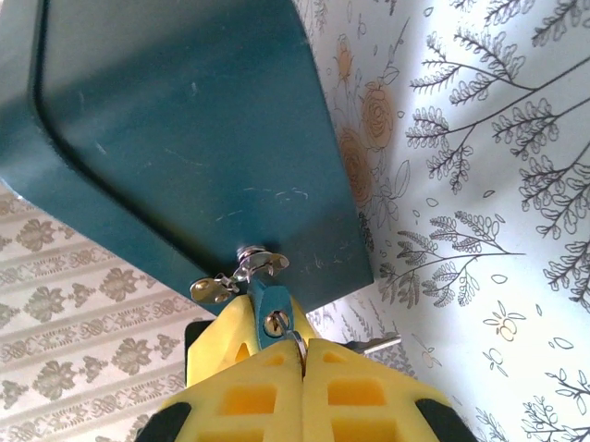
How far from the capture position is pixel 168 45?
0.071m

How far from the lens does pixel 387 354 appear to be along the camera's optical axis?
0.714 feet

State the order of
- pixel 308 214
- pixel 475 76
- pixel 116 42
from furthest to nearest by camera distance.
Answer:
pixel 308 214 > pixel 475 76 > pixel 116 42

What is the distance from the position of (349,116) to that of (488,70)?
3.74 inches

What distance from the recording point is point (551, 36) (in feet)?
0.257

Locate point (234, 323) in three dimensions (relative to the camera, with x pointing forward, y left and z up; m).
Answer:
(0.117, 0.020, -0.033)

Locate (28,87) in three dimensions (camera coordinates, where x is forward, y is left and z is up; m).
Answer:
(0.074, 0.055, 0.027)

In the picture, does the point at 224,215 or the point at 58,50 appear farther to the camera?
the point at 224,215

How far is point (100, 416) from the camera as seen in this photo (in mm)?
653

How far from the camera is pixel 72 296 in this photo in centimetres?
70.3

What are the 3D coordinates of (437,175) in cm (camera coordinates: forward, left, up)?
(12.9, -5.1, 1.6)

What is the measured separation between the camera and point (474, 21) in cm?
9.7

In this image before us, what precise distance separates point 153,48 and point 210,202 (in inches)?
1.69

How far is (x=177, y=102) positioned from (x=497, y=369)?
0.429ft

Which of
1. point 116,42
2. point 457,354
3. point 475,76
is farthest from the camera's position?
point 457,354

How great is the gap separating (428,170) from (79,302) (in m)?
0.759

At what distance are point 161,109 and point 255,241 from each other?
0.204ft

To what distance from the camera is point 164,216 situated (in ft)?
0.330

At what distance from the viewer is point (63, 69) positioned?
0.076 m

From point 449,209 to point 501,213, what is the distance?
0.023m

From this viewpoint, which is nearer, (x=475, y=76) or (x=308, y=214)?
(x=475, y=76)

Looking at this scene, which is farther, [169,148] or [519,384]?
[519,384]

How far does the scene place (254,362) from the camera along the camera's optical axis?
7.9cm
